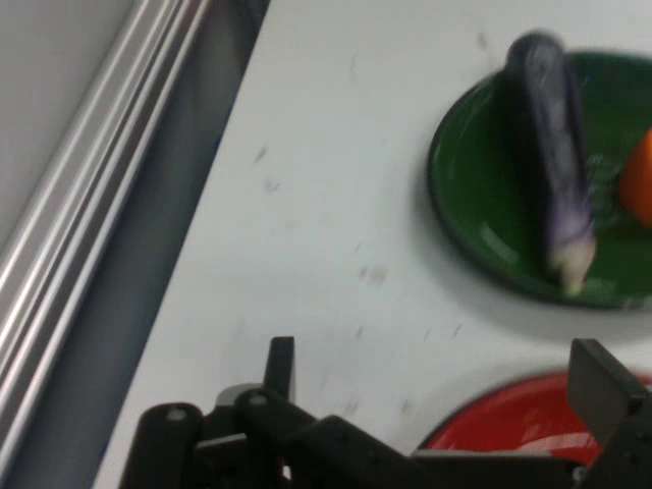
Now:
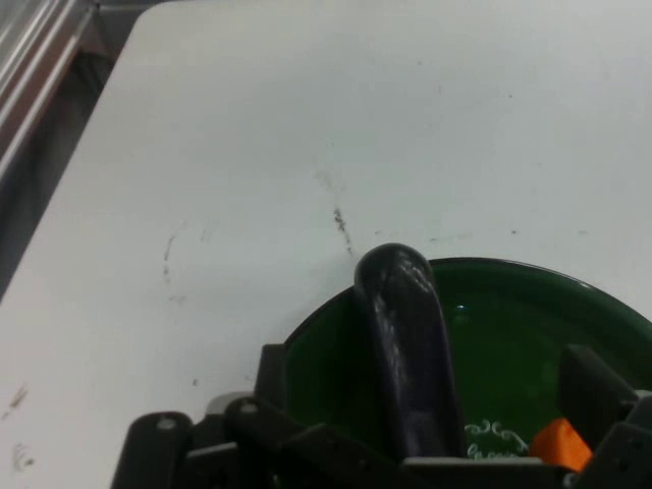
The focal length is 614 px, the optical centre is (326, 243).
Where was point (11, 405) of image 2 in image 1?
[256, 153]
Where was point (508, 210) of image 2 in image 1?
[606, 30]
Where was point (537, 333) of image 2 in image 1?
[627, 100]
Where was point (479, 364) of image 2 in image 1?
[585, 120]
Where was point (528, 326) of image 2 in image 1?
[620, 96]
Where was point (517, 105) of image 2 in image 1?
out of view
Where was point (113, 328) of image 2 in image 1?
[318, 109]
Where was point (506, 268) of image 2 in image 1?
[607, 58]
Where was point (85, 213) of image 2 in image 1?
[283, 42]
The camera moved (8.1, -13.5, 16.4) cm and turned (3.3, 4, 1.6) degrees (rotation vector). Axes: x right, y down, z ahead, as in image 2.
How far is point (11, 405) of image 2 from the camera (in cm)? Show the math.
Match in image 1: (256, 153)
Lens distortion: small
Without the rotation = (256, 153) rotated by (-3.3, -4, -1.6) degrees = (211, 191)
Disparity in y = 191 - 405 = -214 px
Pixels from centre = 191 - 243 = -52 px
Depth = (focal length * move down - pixels from centre * move ahead) / disparity = (614 * (-13.5) - (-52) * 16.4) / (-214) = (-8289 - (-852.8)) / (-214) = -7436.2 / (-214) = 34.7 cm
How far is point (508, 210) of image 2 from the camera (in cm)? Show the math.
Match in image 1: (606, 30)
Lens distortion: small
Without the rotation = (606, 30) rotated by (-3.3, -4, -1.6) degrees = (546, 67)
Disparity in y = 67 - 210 = -143 px
Pixels from centre = 67 - 243 = -176 px
Depth = (focal length * move down - pixels from centre * move ahead) / disparity = (614 * (-13.5) - (-176) * 16.4) / (-143) = (-8289 - (-2886.4)) / (-143) = -5402.6 / (-143) = 37.8 cm
